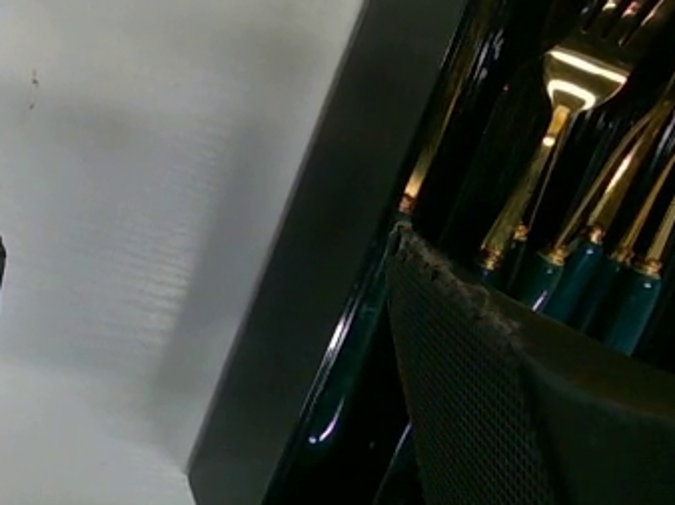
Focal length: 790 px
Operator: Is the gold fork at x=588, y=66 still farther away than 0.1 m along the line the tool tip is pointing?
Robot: no
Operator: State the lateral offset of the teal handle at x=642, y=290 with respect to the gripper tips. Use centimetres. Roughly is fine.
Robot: right: 14
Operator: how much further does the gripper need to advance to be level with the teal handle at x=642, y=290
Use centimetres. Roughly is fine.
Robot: 4
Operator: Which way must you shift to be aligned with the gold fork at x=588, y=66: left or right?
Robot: right
